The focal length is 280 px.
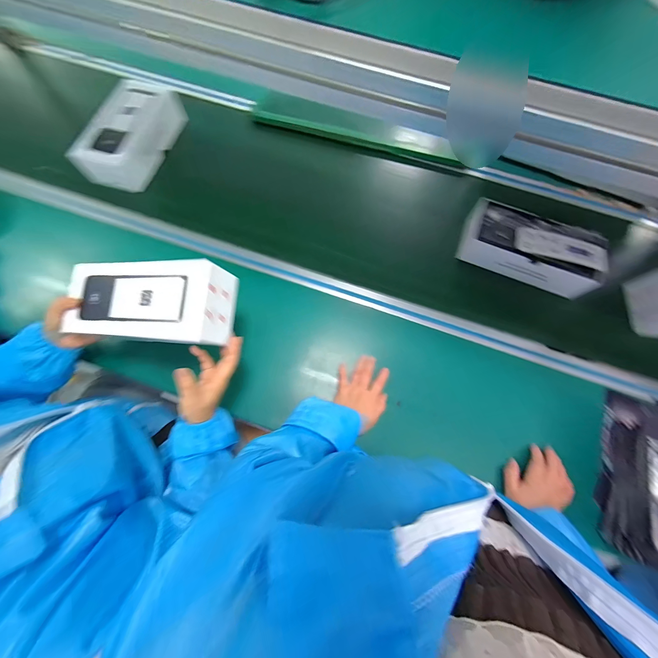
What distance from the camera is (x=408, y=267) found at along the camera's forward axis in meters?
0.78

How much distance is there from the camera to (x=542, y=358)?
58.8 cm

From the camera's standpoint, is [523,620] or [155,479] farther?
[155,479]

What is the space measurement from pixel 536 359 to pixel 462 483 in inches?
18.25

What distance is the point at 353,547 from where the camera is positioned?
15.3 centimetres

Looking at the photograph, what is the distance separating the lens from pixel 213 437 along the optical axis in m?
0.43

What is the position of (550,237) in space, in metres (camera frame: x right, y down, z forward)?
(0.462, -0.190, 0.580)

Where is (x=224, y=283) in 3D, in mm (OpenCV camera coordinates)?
(-166, -72, 442)

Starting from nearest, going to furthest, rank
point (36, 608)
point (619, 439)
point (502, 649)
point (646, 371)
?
point (502, 649), point (36, 608), point (619, 439), point (646, 371)

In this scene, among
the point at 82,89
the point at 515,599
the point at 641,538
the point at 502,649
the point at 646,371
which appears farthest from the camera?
the point at 82,89

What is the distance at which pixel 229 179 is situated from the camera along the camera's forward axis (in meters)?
0.80

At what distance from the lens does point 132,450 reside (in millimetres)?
477

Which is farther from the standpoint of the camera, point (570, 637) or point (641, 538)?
point (641, 538)

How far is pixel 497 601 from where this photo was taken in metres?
0.15

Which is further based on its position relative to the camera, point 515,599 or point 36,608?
point 36,608

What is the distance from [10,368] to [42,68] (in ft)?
3.41

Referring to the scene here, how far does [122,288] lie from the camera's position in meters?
0.43

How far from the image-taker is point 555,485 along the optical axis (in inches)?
19.18

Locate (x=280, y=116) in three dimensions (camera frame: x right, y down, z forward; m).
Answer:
(-0.133, -0.580, 0.761)

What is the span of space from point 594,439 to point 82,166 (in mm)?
1217

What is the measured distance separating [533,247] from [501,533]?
566 millimetres

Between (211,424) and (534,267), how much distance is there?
0.69m

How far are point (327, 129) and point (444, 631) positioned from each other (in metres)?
0.93
